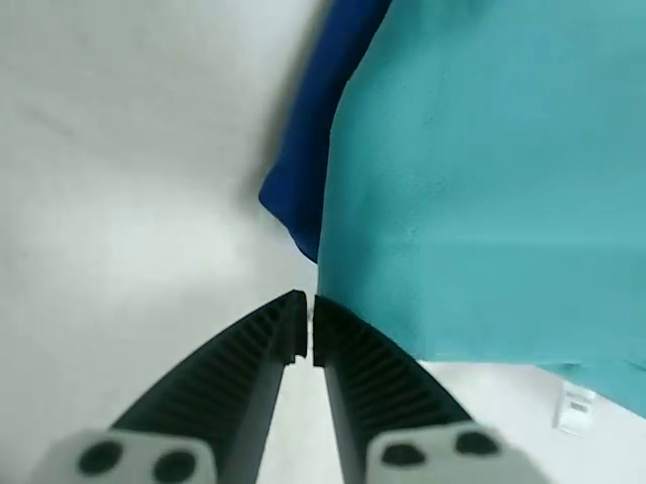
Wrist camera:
Compute the depth of the surface at (242, 59) in camera coordinates. I need it in metres. -> 0.141
Where along the depth axis is the surface at (442, 188), counting from the camera, in metres? -> 0.124
What distance separates the blue shirt at (308, 171) from the camera, in metres? -> 0.131
Length of the straight line joining the surface at (290, 238) and the blue shirt at (308, 171), in metres? -> 0.033
What's the distance from my viewpoint to the surface at (45, 368), in metres? -> 0.171
Now find how far the surface at (45, 368) is from the surface at (410, 407). I need it in metres. -> 0.148
